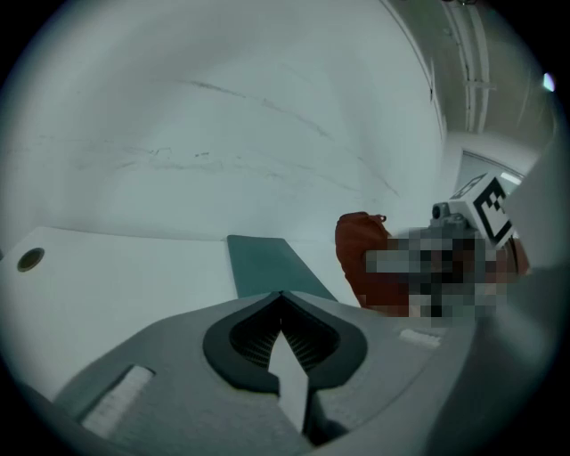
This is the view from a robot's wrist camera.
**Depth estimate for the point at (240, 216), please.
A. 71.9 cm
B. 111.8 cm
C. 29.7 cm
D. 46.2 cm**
C

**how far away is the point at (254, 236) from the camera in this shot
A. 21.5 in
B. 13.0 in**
B

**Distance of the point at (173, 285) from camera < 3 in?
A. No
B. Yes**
A

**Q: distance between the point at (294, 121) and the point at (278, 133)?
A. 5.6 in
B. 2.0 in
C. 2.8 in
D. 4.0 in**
B

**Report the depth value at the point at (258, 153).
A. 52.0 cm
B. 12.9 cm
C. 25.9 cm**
C

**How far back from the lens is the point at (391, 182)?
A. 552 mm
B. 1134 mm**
A

